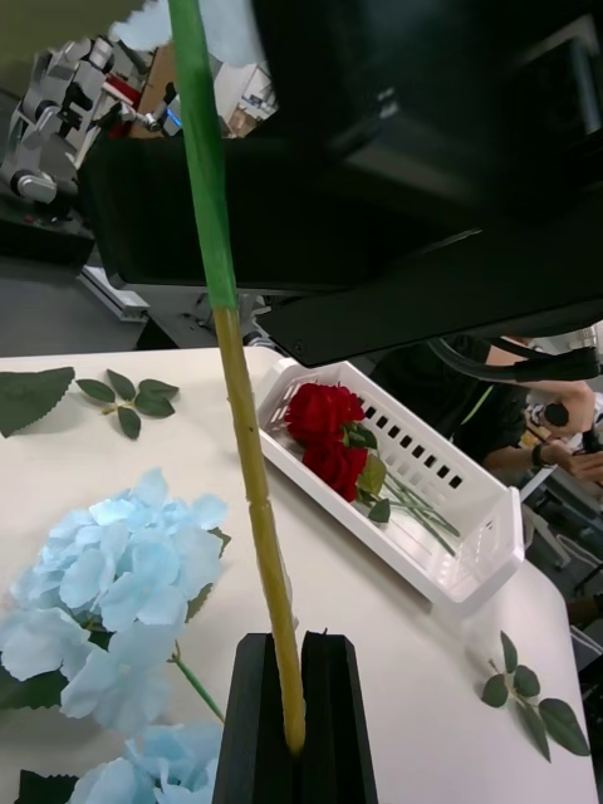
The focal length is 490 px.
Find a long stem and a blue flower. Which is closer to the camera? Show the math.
Long stem: pixel (191, 680), depth ≈ 33.7 cm
Blue flower: pixel (128, 685), depth ≈ 25.9 cm
Comparison: 25.9 < 33.7
Answer: blue flower
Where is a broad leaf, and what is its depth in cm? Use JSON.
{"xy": [558, 719], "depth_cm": 52.8}
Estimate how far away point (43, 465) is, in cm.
42.4
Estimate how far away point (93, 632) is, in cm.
26.4
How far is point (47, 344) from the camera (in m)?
2.000
